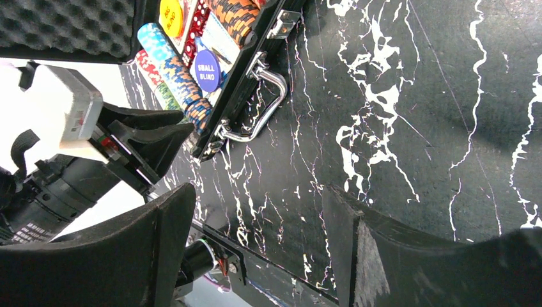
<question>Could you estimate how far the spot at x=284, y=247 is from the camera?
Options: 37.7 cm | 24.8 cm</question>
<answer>37.7 cm</answer>
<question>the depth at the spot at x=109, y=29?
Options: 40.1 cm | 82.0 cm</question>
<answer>40.1 cm</answer>
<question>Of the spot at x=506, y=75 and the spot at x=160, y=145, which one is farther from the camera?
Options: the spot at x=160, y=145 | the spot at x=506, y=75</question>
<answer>the spot at x=160, y=145</answer>
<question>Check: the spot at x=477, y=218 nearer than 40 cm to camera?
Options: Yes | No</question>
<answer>Yes</answer>
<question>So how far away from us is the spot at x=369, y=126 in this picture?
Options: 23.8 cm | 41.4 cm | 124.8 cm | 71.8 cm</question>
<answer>23.8 cm</answer>
